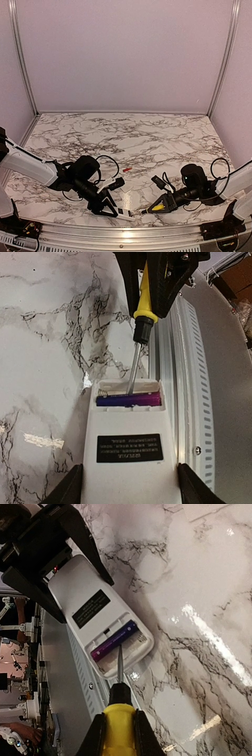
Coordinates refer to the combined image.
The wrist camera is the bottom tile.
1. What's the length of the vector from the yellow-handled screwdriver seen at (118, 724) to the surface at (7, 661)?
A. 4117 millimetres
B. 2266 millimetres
A
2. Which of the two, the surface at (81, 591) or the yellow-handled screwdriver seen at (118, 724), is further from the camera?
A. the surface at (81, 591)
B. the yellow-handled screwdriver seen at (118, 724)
A
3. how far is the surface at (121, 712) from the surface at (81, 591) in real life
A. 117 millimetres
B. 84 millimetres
A
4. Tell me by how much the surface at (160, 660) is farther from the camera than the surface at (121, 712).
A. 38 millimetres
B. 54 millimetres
B
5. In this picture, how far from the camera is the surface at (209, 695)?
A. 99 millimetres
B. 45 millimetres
A
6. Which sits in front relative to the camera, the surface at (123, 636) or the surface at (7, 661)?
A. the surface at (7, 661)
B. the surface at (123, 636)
B
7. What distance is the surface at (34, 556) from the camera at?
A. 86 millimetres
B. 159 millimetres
B
